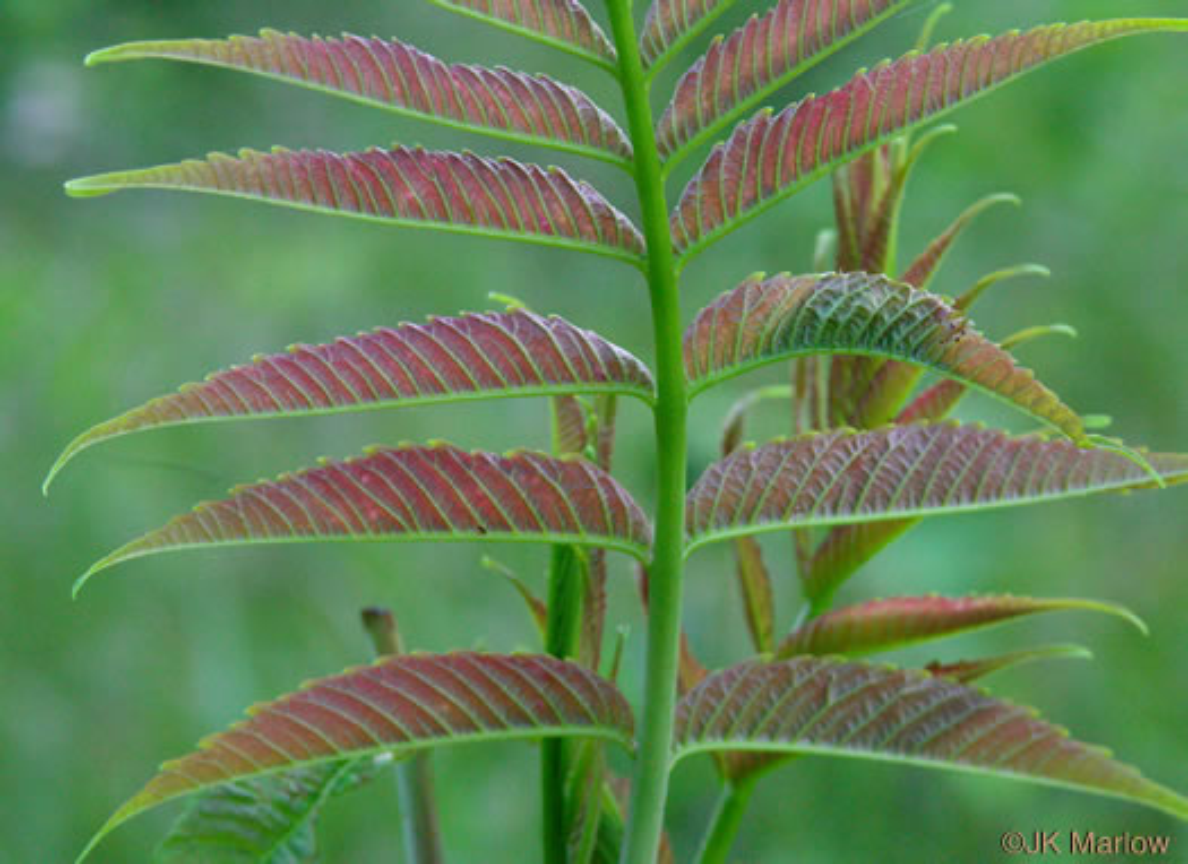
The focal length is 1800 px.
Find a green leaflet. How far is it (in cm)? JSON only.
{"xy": [399, 374], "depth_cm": 22.3}
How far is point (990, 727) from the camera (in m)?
0.23
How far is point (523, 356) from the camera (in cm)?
22.6
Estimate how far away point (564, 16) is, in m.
0.23
